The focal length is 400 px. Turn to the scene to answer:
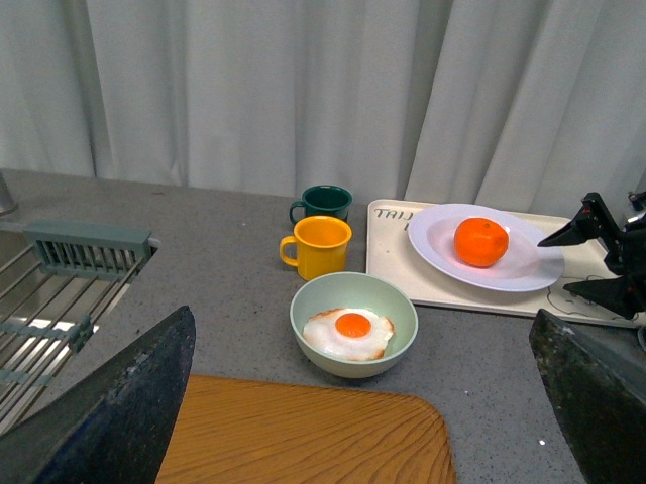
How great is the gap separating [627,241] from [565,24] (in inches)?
12.45

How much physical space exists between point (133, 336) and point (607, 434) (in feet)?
1.555

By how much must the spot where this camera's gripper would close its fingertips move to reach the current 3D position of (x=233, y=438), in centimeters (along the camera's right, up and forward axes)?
(-8.8, -14.8, 24.8)

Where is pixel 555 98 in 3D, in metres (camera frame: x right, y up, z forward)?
(0.352, 0.226, 0.602)

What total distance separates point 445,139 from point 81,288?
62.7 centimetres

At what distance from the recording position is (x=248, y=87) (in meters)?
0.658

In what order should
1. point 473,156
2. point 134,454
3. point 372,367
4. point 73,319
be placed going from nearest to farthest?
1. point 134,454
2. point 372,367
3. point 73,319
4. point 473,156

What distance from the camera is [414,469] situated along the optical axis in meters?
0.336

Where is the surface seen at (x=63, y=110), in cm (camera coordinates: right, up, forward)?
(-46.8, 24.8, 72.0)

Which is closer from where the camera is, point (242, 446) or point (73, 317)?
point (242, 446)

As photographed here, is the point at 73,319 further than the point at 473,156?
No

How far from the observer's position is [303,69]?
64.6cm

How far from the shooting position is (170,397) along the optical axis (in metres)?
0.086

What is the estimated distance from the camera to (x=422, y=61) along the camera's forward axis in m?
0.621

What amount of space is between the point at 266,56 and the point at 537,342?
0.637m

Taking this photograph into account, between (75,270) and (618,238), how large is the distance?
2.534 ft

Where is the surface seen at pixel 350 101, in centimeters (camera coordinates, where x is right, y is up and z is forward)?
(4.7, 24.1, 66.0)

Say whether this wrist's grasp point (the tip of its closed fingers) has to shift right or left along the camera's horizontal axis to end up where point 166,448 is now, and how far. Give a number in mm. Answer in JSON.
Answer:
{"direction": "left", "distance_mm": 44}

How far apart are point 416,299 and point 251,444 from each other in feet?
0.911

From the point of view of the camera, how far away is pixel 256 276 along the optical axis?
56.2cm

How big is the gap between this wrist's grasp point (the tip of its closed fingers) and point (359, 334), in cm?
35.2

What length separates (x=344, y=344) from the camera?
0.431 metres

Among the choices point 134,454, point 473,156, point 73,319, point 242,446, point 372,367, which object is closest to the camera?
point 134,454

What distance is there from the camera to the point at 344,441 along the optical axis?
353 millimetres

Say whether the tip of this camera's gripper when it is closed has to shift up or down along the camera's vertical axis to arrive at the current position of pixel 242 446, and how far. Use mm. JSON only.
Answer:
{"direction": "down", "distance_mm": 152}

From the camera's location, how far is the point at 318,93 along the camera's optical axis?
665 millimetres

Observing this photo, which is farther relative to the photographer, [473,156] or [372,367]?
[473,156]
